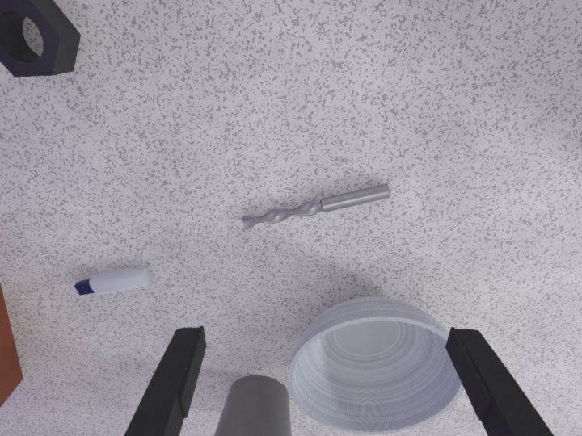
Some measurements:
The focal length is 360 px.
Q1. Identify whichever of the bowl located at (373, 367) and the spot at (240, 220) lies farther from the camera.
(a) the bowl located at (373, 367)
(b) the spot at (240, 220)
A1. (a) the bowl located at (373, 367)

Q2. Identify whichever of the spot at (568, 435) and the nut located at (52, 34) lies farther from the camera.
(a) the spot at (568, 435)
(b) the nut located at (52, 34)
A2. (a) the spot at (568, 435)

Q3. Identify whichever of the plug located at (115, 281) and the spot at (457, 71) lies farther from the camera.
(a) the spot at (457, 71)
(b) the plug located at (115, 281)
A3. (b) the plug located at (115, 281)

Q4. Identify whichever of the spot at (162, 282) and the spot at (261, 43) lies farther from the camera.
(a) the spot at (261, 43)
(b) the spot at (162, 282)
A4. (b) the spot at (162, 282)

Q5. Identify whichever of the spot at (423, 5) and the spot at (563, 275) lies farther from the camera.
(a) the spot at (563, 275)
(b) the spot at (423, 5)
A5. (a) the spot at (563, 275)

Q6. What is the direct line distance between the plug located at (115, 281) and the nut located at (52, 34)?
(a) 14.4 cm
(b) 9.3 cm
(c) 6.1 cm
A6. (a) 14.4 cm

